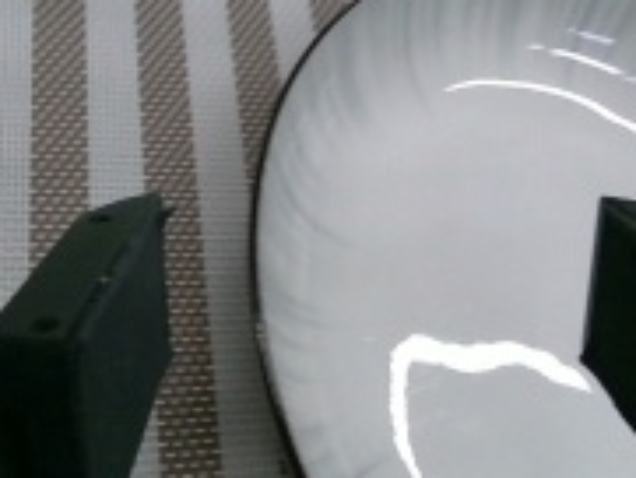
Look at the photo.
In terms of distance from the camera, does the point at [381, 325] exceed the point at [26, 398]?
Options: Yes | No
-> Yes
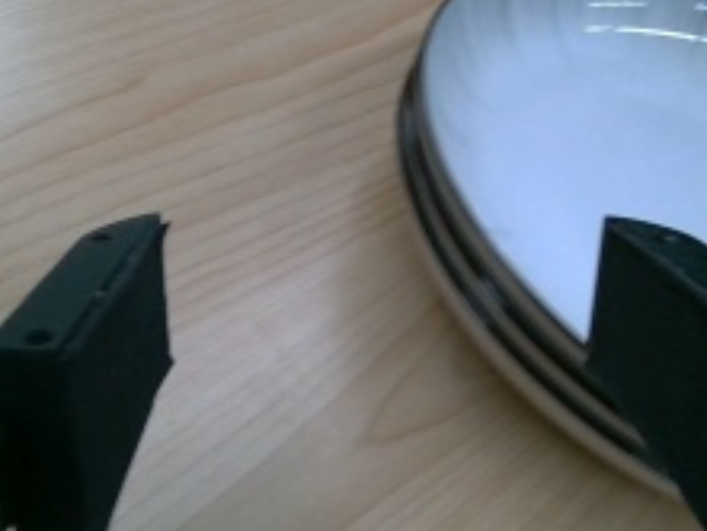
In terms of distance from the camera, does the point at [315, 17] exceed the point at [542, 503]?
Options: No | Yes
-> Yes
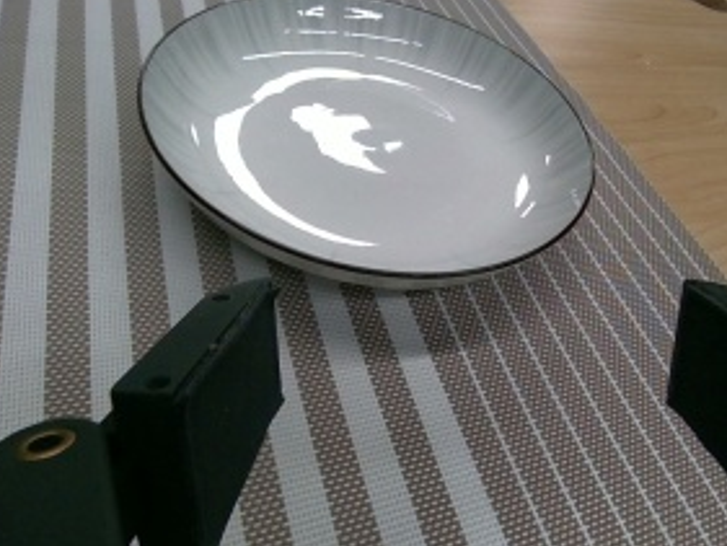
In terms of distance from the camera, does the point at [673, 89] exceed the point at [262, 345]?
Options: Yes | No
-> Yes
